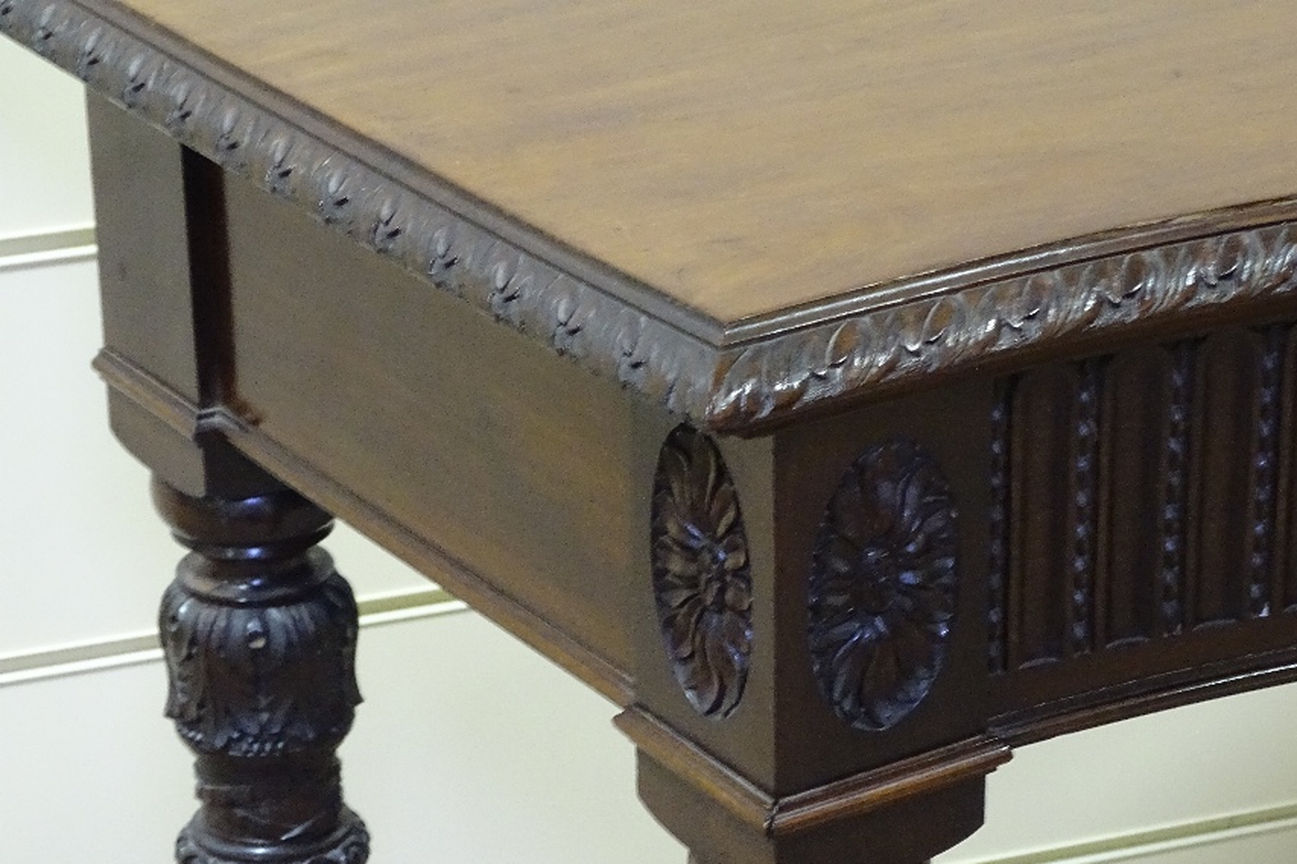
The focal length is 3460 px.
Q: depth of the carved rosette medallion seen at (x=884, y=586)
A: Estimated at 1.25 m.
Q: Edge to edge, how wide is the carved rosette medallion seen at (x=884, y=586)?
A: roughly 0.05 m
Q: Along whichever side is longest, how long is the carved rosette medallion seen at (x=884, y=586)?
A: Around 0.10 m long.
